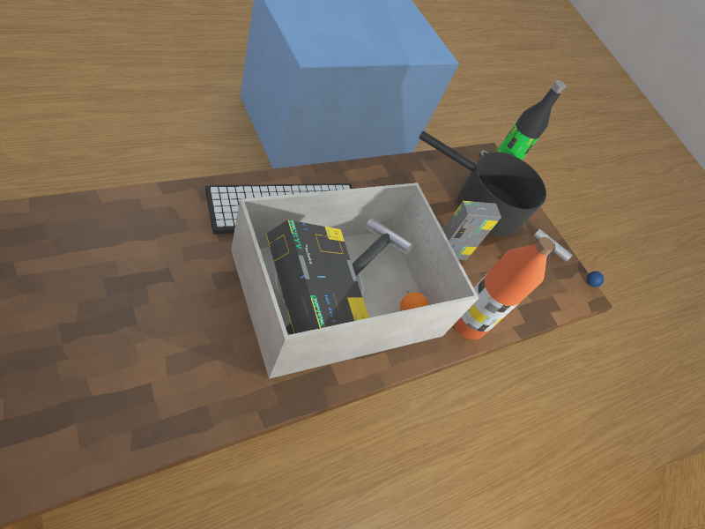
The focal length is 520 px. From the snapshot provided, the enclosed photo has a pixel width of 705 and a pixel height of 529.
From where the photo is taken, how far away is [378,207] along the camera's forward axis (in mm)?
1171

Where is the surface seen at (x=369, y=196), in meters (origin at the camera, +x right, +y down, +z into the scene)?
(0.037, -0.147, 1.120)

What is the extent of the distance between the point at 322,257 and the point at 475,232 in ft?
1.368

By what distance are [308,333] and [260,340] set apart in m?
0.172

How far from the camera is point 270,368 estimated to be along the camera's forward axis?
0.960 metres

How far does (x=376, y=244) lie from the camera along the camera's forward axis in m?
1.117

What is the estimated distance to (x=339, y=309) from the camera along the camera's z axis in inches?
37.27

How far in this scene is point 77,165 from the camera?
2141mm

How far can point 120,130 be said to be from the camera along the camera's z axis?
2310 millimetres

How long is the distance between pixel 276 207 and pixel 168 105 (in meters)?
1.737

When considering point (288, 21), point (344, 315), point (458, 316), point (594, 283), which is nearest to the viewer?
point (344, 315)

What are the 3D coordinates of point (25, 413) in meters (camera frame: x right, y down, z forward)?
(-0.525, 0.239, 0.837)

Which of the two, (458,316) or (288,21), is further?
(288,21)

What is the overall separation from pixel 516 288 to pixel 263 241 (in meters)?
0.532

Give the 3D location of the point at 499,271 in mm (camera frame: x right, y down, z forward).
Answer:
(287, 13, 1017)

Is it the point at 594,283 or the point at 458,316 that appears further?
the point at 594,283

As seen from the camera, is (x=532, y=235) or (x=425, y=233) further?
(x=532, y=235)

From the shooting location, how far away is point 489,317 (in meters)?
1.092

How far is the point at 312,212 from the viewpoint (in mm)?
1097

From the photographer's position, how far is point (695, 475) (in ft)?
6.416

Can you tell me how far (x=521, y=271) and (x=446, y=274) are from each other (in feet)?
0.548

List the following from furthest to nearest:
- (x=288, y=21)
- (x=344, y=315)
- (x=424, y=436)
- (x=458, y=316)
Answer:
(x=288, y=21), (x=424, y=436), (x=458, y=316), (x=344, y=315)

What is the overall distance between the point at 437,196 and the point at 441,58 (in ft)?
3.771
